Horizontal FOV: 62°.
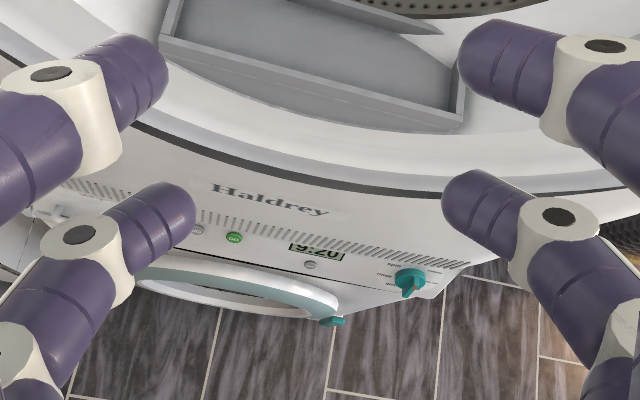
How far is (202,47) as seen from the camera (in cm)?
32.4

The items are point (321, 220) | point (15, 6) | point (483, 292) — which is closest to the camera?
point (15, 6)

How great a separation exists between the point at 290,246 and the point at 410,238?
0.225m

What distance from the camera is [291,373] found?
54.90 inches

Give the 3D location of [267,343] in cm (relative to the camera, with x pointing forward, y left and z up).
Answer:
(140.1, 13.8, -37.7)

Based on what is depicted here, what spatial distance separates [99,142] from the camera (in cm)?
14.9

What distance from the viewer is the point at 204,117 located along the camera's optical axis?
391mm

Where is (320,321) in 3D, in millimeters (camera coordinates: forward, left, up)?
(1023, -1, -233)

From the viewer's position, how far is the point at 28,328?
0.148 meters

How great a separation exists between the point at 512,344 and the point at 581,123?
1.565m

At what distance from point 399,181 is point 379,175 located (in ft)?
0.055

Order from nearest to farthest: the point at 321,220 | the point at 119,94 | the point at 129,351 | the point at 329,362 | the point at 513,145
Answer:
the point at 119,94, the point at 513,145, the point at 321,220, the point at 129,351, the point at 329,362

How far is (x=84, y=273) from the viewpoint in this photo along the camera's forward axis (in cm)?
17.0

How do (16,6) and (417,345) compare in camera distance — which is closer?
(16,6)

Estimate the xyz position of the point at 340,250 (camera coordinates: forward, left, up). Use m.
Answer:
(0.635, -0.024, -0.060)

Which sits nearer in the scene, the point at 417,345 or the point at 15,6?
the point at 15,6

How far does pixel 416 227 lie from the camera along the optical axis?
500 millimetres

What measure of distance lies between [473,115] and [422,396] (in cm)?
125.4

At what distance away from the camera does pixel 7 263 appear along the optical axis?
39.49 inches

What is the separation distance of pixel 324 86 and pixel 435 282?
1.634ft

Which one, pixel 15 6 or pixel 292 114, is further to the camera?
pixel 292 114

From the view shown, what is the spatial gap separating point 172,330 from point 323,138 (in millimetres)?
1095

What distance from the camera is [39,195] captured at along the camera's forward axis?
5.31 inches
